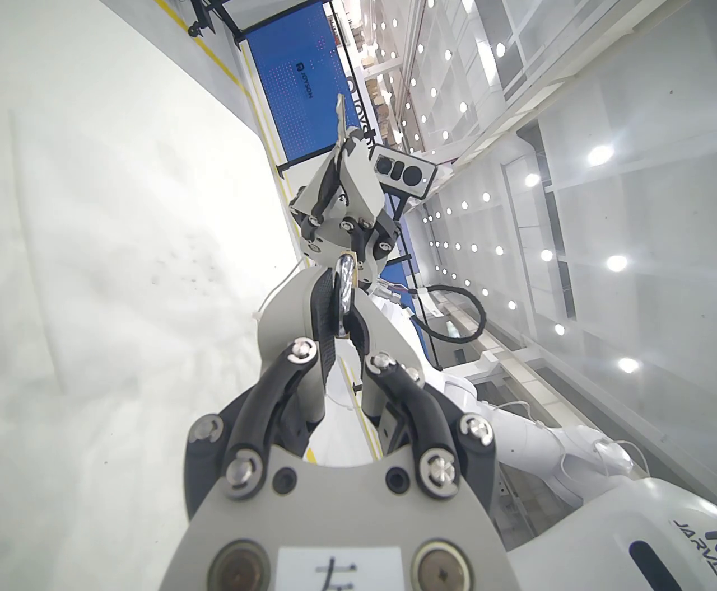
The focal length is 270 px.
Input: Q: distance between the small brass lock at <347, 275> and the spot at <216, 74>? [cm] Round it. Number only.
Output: 273
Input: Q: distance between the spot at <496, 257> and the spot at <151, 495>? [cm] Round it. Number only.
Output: 685
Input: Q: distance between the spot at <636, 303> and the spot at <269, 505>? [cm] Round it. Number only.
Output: 474
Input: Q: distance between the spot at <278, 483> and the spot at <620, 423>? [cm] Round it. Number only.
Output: 583
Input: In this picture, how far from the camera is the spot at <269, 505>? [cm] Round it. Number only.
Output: 6
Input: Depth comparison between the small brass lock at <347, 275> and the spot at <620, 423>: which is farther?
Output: spot at <620, 423>
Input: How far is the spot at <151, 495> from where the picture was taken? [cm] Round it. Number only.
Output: 22
